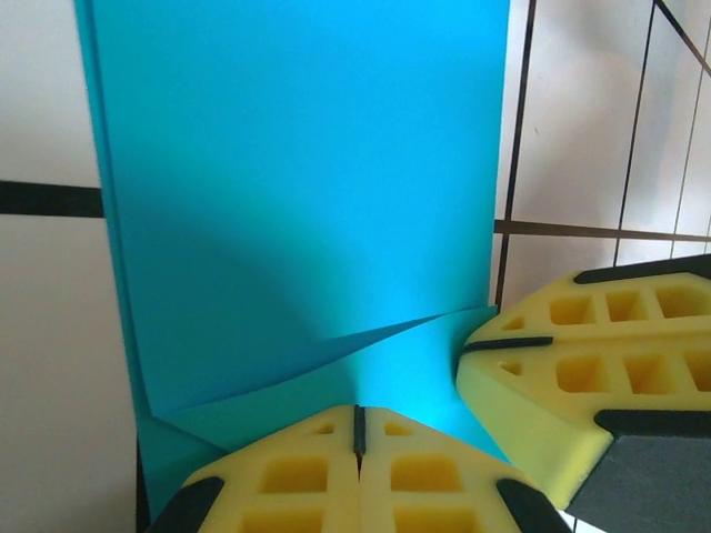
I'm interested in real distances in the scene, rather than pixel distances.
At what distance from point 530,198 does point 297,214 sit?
0.088m

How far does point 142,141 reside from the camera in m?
0.061

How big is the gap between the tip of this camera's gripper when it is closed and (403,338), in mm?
23

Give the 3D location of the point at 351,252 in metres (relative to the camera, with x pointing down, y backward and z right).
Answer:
(-0.003, -0.089, 0.000)

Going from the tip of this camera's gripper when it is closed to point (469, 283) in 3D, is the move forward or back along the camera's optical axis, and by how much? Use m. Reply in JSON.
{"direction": "forward", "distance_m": 0.025}

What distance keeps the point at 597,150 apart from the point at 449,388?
113mm

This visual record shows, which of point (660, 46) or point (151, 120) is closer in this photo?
point (151, 120)

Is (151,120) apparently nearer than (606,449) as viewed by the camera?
Yes

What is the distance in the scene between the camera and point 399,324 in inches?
4.01

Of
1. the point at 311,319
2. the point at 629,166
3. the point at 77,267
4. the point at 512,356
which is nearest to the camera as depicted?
the point at 77,267

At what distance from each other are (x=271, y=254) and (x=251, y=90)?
27 mm

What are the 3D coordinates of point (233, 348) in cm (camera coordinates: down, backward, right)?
(1.3, -7.5, -2.0)

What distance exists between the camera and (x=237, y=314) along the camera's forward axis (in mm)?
74

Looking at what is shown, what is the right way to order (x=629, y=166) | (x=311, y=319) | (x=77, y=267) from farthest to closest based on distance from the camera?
(x=629, y=166) > (x=311, y=319) > (x=77, y=267)

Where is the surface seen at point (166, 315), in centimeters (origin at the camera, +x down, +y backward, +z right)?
(0.7, -6.6, -2.8)

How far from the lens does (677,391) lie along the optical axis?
87 millimetres

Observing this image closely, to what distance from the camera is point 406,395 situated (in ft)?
0.350

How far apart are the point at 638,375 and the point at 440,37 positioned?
0.088 metres

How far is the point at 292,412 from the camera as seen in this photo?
8.4cm

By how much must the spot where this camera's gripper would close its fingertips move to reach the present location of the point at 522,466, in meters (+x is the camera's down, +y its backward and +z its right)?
(0.015, -0.014, 0.040)

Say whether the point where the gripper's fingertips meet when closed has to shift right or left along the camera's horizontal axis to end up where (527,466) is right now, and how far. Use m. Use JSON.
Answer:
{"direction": "right", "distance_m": 0.041}

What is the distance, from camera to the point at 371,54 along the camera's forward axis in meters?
0.085

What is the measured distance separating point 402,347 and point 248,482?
50 millimetres

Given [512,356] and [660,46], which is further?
[660,46]

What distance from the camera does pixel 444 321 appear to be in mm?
113

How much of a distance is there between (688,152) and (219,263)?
29.6 centimetres

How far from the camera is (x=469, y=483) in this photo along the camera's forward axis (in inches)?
2.48
